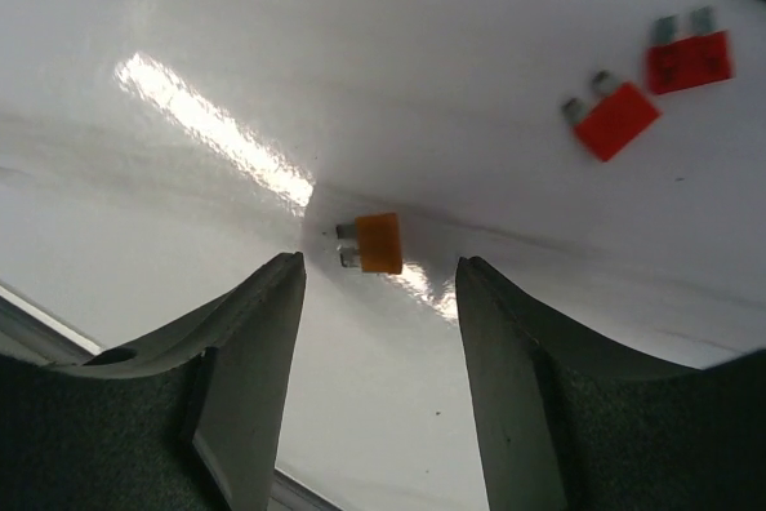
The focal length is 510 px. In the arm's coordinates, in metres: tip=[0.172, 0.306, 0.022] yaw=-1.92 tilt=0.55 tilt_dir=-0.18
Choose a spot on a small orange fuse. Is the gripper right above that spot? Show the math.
Small orange fuse: at (369, 247)
Where the gripper would land: (372, 256)
Gap right in the image ≈ -0.001 m
Gap up in the image ≈ 0.003 m
Image right, in the arm's axes = (cos(yaw), sin(yaw)) = (cos(-1.92), sin(-1.92)) = (-0.342, -0.940)
Image up, in the arm's axes = (-sin(yaw), cos(yaw)) = (0.940, -0.342)
Move = gap right × image right + gap up × image up = -0.001 × (-0.342, -0.940) + 0.003 × (0.940, -0.342) = (0.003, 0.000) m
New position = tip + move = (0.172, 0.306) + (0.003, 0.000) = (0.175, 0.306) m
Length of the move = √(0.003² + 0.000²) = 0.003 m
Lined up (within 0.02 m)? 0.003 < 0.02, so yes
